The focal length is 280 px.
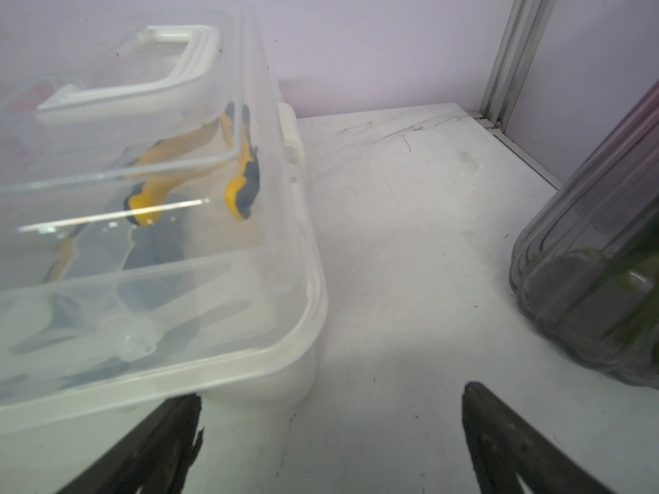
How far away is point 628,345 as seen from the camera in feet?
0.46

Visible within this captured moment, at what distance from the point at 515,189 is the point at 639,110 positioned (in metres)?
0.16

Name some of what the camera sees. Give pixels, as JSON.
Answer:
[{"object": "dark glass vase", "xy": [642, 256]}]

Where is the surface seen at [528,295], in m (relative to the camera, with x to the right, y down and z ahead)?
(0.124, 0.028, 0.174)

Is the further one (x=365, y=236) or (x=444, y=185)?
(x=444, y=185)

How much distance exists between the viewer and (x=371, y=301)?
0.632 feet

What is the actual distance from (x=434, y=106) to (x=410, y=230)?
26.7 cm

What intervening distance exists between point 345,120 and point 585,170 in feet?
0.95

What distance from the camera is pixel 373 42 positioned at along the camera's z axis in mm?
374

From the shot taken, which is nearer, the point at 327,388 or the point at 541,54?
the point at 327,388

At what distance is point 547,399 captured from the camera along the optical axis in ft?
0.50

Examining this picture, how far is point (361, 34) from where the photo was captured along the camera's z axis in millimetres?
366

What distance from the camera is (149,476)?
74mm

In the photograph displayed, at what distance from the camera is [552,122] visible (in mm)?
369

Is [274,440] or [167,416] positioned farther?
[274,440]

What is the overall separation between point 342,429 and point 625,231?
0.16 m

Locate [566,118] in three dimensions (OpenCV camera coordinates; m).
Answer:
(0.298, -0.151, 0.349)

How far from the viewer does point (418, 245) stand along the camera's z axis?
0.23 meters
